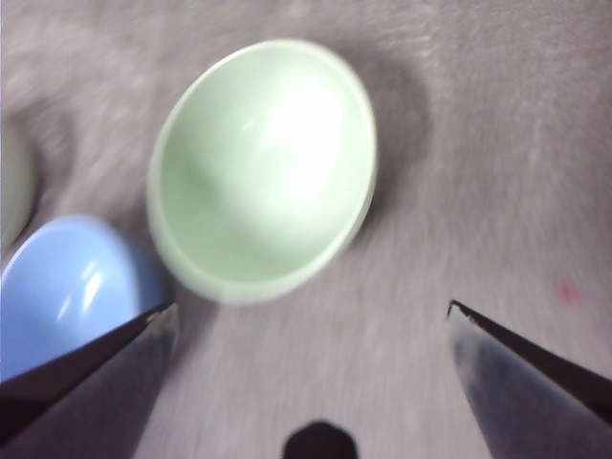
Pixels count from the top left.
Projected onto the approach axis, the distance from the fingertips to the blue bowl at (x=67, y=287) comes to 0.165 m.
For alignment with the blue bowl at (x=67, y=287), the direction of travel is left.
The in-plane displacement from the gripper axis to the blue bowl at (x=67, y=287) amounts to 0.180 m to the left and 0.083 m down.
